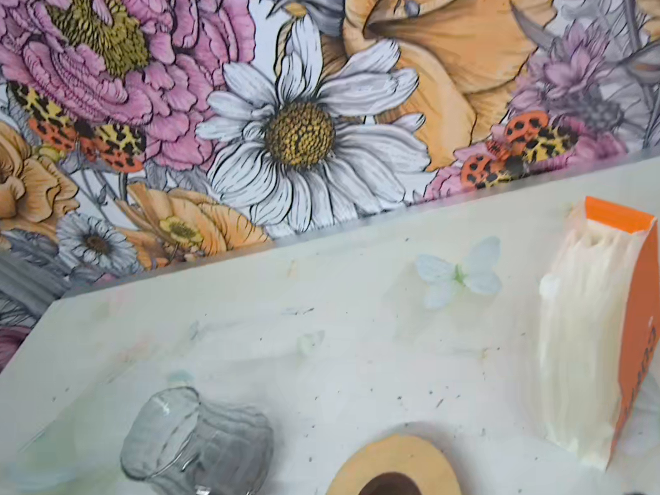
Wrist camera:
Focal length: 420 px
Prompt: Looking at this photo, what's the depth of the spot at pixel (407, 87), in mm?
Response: 492

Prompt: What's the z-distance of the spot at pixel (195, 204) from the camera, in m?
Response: 0.709

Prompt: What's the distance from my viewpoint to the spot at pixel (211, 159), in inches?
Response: 25.1

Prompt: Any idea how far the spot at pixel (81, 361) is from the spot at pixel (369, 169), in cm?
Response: 50.7

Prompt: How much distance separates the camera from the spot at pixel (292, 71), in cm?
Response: 51.8

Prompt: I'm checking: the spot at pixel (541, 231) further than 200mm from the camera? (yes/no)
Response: Yes.

